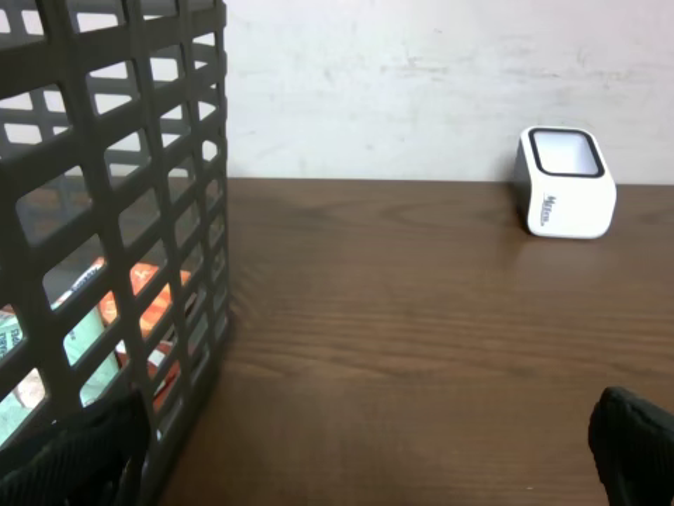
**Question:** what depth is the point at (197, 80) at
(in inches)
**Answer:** 8.2 inches.

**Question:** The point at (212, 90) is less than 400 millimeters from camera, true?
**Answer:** Yep.

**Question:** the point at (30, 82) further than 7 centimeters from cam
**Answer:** Yep.

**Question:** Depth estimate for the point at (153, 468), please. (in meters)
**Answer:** 0.236 meters.

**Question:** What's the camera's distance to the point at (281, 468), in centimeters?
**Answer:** 26.2 centimeters.

